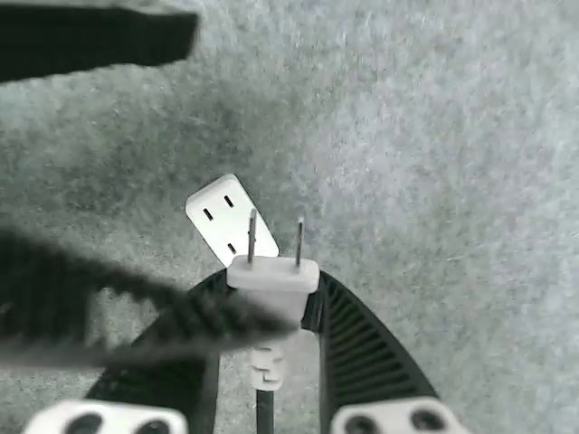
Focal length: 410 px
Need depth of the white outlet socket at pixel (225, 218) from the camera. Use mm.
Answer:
233 mm.
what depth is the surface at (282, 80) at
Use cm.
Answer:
23 cm.
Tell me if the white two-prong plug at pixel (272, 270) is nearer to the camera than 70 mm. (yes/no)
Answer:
No.
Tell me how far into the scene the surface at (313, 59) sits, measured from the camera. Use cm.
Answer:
23 cm.
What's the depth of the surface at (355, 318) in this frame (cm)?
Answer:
11 cm.
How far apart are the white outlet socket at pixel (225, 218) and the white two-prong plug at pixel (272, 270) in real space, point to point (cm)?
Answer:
12 cm.
